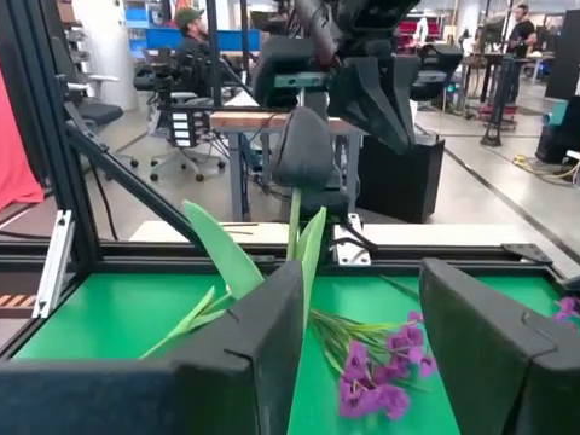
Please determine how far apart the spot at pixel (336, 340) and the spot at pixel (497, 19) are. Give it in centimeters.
~533.0 centimeters
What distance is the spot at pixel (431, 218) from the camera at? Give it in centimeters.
~264.6 centimeters
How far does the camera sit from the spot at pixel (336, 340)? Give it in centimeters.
~47.0 centimeters
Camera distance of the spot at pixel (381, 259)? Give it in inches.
~24.8 inches
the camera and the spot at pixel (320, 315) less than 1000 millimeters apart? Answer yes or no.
Yes
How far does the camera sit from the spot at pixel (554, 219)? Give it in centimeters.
~260.2 centimeters
